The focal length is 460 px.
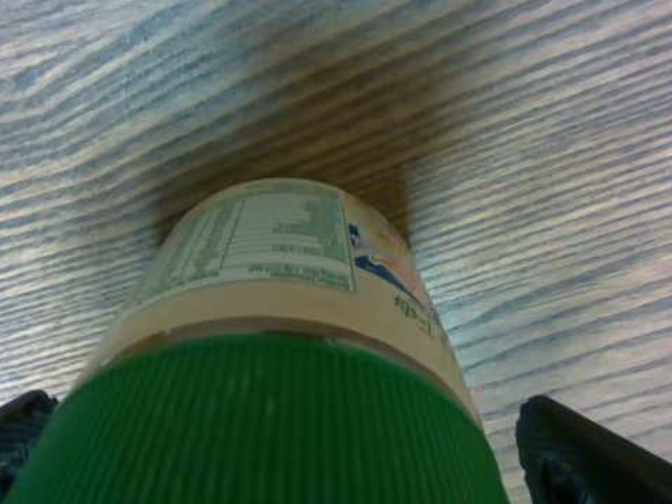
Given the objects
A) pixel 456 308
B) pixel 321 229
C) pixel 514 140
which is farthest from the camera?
pixel 456 308

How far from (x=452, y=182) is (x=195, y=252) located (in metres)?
0.064

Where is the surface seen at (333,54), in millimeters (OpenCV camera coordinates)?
(-1, -42, 97)

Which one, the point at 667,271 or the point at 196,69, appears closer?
the point at 196,69

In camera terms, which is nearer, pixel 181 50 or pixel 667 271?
pixel 181 50

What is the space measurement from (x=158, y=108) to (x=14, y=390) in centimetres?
10.3

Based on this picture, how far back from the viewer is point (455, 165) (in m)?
0.110

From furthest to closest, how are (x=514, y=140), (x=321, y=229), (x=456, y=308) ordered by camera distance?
(x=456, y=308)
(x=514, y=140)
(x=321, y=229)

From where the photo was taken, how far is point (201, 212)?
10.1cm

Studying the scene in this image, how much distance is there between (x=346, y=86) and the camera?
100 mm

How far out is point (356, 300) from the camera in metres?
0.067

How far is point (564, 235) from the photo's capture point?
120 millimetres

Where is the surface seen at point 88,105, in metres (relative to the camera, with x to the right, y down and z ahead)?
(-0.056, -0.033, 0.098)

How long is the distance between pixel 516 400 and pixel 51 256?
0.141 metres

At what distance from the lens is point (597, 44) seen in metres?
0.100

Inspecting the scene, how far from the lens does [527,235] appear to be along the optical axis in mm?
120

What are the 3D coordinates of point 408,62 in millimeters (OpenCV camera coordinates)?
(15, -41, 99)

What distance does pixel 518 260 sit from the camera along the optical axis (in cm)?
12.3

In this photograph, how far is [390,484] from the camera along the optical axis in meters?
0.047

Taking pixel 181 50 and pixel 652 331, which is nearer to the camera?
pixel 181 50

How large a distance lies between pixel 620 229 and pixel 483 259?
34mm

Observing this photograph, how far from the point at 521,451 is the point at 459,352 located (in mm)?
40

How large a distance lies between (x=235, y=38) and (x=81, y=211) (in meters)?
0.057
